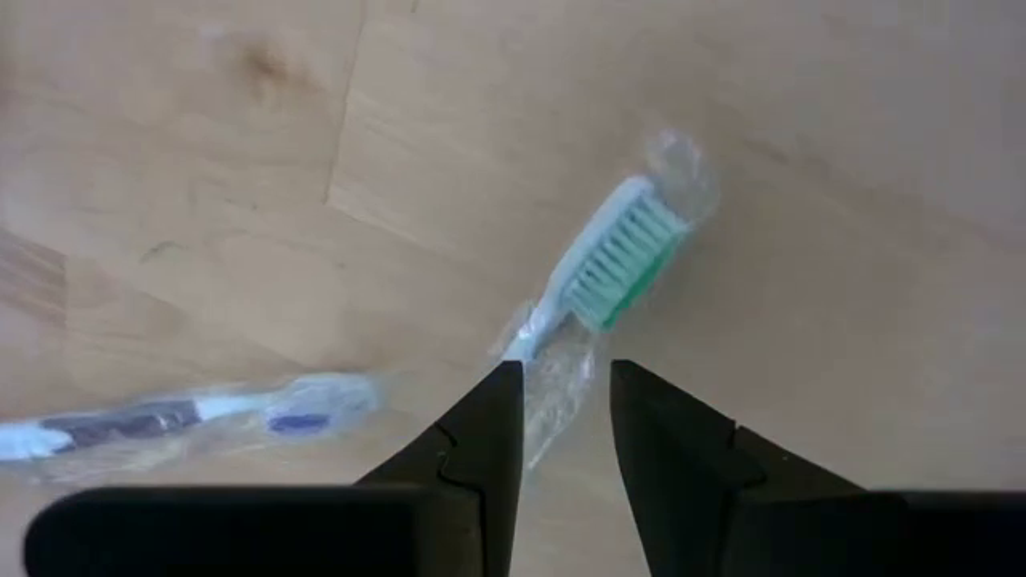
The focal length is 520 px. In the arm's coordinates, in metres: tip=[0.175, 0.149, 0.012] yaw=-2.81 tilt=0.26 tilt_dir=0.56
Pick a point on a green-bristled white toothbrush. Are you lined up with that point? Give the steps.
Green-bristled white toothbrush: pixel (601, 266)
Where the gripper would land: (579, 335)
Error right in the image ≈ 0.004 m
Error up in the image ≈ 0.020 m
Image right, in the arm's axes = (cos(yaw), sin(yaw)) = (cos(-2.81), sin(-2.81)) = (-0.946, -0.326)
Image up, in the arm's axes = (-sin(yaw), cos(yaw)) = (0.326, -0.946)
Move = error right × image right + error up × image up = 0.004 × (-0.946, -0.326) + 0.020 × (0.326, -0.946) = (0.003, -0.020) m
New position = tip + move = (0.175, 0.149) + (0.003, -0.020) = (0.178, 0.129) m
Length of the move = √(0.003² + (-0.020)²) = 0.02022 m
Lined up (within 0.02 m)? 0.02022 ≥ 0.02, so no
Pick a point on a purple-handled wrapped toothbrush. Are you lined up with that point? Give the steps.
Purple-handled wrapped toothbrush: pixel (162, 423)
Where the gripper would land: (579, 335)
Error right in the image ≈ -0.142 m
Error up in the image ≈ -0.054 m
Image right, in the arm's axes = (cos(yaw), sin(yaw)) = (cos(-2.81), sin(-2.81)) = (-0.946, -0.326)
Image up, in the arm's axes = (-sin(yaw), cos(yaw)) = (0.326, -0.946)
Move = error right × image right + error up × image up = -0.142 × (-0.946, -0.326) + (-0.054) × (0.326, -0.946) = (0.117, 0.097) m
New position = tip + move = (0.175, 0.149) + (0.117, 0.097) = (0.292, 0.246) m
Length of the move = √(0.117² + 0.097²) = 0.152 m
Lined up (within 0.02 m)? 0.152 ≥ 0.02, so no
